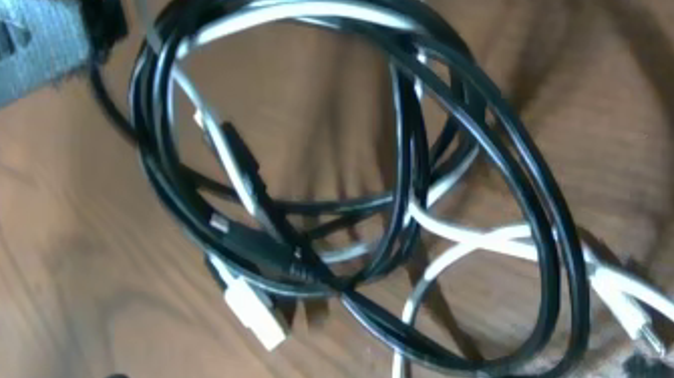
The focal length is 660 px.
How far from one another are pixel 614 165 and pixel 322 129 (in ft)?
0.402

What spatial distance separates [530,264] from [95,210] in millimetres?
310

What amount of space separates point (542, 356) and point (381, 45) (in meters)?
0.095

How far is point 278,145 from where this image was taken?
28.2 centimetres

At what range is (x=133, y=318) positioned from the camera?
0.355 m

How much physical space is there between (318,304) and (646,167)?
0.427 feet

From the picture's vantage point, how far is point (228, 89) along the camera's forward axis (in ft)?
1.050

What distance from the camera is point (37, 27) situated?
0.155 metres

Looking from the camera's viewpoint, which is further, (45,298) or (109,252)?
(45,298)

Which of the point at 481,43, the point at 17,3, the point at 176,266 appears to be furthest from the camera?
the point at 176,266

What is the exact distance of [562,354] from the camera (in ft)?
0.562

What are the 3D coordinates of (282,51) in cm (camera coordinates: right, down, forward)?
(-2.3, -6.0, 29.0)

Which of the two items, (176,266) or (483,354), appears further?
(176,266)

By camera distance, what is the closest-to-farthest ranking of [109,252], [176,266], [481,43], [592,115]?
[592,115] < [481,43] < [176,266] < [109,252]

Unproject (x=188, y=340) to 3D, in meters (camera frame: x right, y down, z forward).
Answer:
(-0.070, 0.072, 0.312)

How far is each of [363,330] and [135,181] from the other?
201 mm

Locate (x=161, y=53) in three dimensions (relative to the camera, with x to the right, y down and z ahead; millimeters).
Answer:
(-45, -35, 174)

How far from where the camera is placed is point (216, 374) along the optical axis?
29.1cm

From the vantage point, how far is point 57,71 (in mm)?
160

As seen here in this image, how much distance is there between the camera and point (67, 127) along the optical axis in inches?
18.65

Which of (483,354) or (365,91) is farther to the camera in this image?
(365,91)

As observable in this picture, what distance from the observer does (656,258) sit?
0.158 m

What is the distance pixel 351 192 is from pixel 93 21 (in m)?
0.116
